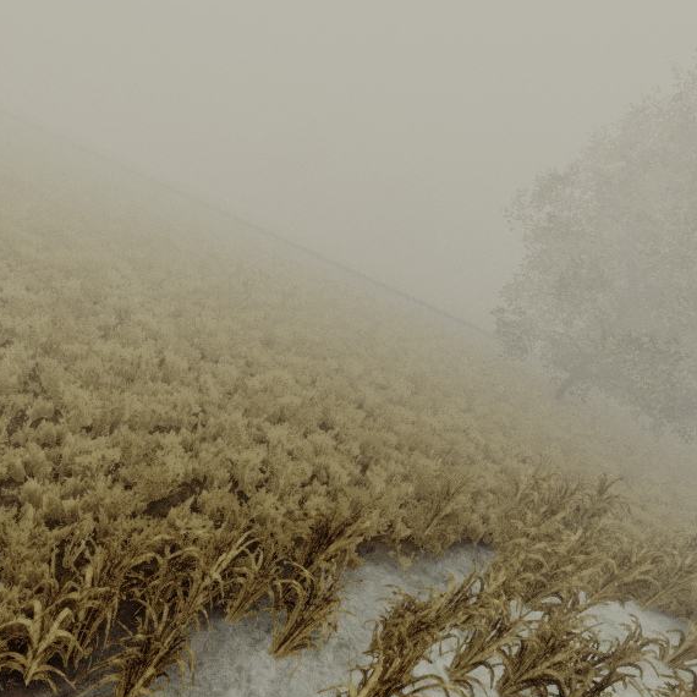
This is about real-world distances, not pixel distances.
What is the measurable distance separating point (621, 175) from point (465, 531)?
22892 mm

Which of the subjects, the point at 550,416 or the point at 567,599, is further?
the point at 550,416

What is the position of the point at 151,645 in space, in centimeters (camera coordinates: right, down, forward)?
(-167, 251, 324)

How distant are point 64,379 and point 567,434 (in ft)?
57.2

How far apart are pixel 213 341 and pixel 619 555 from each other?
9.63 meters

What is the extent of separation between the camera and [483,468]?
33.9 ft

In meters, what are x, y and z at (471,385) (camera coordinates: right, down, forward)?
(5.24, 1.61, 16.72)

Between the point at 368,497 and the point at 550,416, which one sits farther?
the point at 550,416

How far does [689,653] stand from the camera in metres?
6.54

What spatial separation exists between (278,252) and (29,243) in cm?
2017

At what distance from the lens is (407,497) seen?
7.69m

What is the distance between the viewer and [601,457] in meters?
14.9

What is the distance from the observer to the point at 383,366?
1452 cm

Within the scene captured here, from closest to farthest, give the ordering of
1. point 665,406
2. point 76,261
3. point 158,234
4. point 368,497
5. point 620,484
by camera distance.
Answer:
point 368,497
point 76,261
point 620,484
point 158,234
point 665,406

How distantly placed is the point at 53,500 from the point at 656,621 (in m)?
11.0

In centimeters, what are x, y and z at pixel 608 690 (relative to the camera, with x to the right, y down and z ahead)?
(415, 547, 616)

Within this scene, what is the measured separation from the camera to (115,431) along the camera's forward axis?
5662 mm

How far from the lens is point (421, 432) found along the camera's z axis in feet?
34.4

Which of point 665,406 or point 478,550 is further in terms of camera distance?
point 665,406

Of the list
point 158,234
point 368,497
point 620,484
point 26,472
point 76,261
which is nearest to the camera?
point 26,472

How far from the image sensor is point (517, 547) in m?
6.47

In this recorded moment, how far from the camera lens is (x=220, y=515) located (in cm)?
558
